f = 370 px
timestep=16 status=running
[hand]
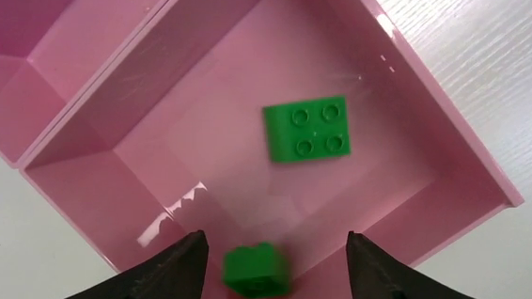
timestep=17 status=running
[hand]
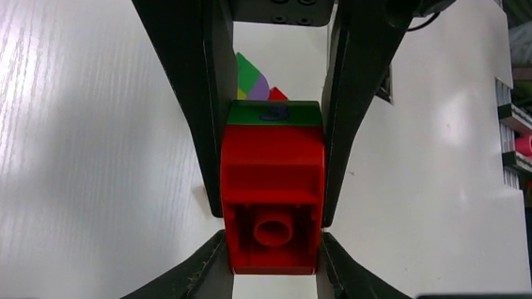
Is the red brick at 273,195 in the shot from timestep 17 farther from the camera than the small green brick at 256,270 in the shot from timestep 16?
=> no
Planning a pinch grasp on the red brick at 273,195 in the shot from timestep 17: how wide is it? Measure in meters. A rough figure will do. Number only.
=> 0.03
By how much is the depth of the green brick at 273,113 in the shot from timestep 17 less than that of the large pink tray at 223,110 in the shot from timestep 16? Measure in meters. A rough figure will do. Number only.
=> 0.09
